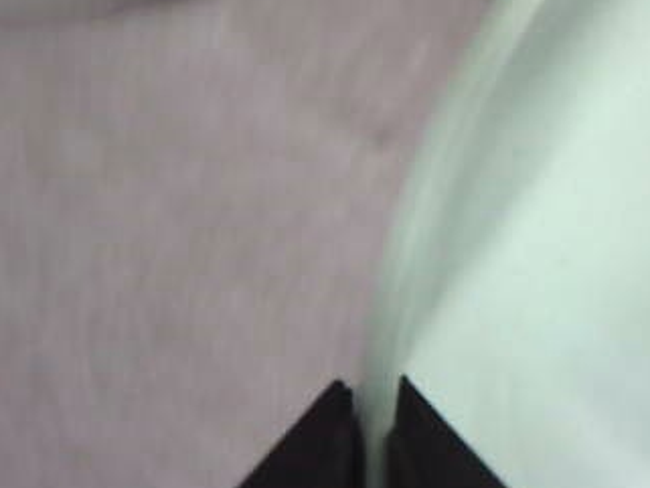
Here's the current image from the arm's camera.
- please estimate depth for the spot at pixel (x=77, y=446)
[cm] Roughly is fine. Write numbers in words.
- thirty-five centimetres
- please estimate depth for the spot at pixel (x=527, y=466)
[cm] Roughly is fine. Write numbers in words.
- fifteen centimetres
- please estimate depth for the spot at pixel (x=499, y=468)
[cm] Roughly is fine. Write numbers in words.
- fourteen centimetres
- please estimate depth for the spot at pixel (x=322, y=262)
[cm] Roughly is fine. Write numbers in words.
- thirty-six centimetres
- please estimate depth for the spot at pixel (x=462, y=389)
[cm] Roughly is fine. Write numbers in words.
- fourteen centimetres
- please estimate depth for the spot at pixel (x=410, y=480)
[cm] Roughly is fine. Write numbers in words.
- ten centimetres
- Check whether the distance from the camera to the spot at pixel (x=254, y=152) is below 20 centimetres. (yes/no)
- no
